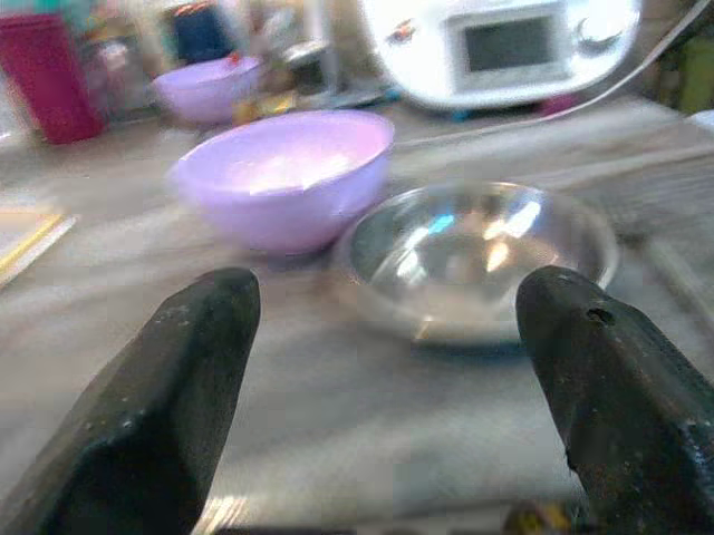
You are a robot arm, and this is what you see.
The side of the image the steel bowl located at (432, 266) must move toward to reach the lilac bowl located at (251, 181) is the left.
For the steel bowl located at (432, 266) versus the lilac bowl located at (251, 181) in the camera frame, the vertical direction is down.
